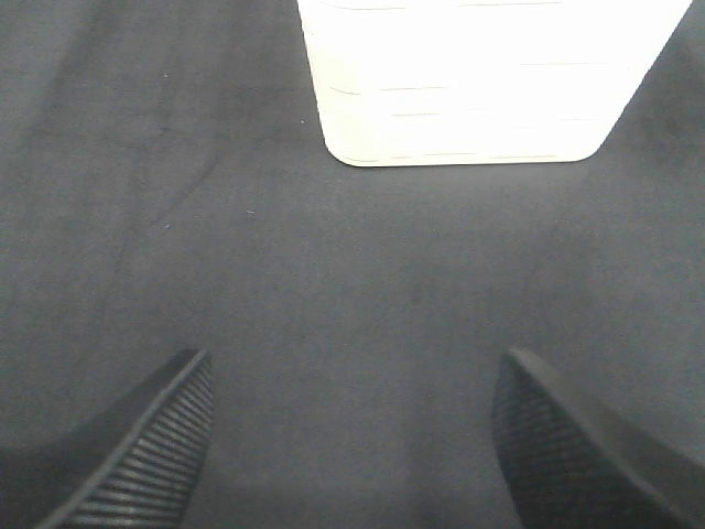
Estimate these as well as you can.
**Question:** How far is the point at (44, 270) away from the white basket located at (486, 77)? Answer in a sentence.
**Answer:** The actual distance between the point at (44, 270) and the white basket located at (486, 77) is close to 320mm.

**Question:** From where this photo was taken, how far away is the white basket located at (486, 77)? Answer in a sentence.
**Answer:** The white basket located at (486, 77) lies at roughly 344mm from the camera.

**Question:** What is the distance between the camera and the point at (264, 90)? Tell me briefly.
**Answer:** The camera is separated from the point at (264, 90) by 476mm.

